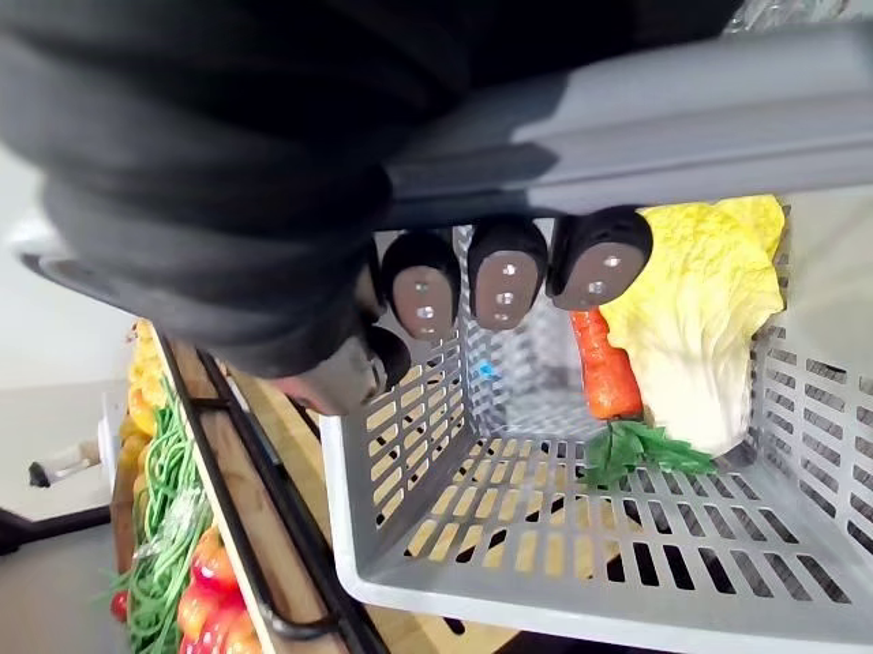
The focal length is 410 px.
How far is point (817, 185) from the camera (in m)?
0.070
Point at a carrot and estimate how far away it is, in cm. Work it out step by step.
Position in the image: (604, 367)
Edge pixels: (583, 370), (629, 359)
Span in pixels = sqrt((629 - 583)**2 + (370 - 359)**2) = 47 px
Actual span ~ 3.3 cm
Distance from the camera = focal length * actual span / span in pixels = 410 * 3.3 / 47 = 28.8 cm
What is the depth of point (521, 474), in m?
0.301
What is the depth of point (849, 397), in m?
0.195
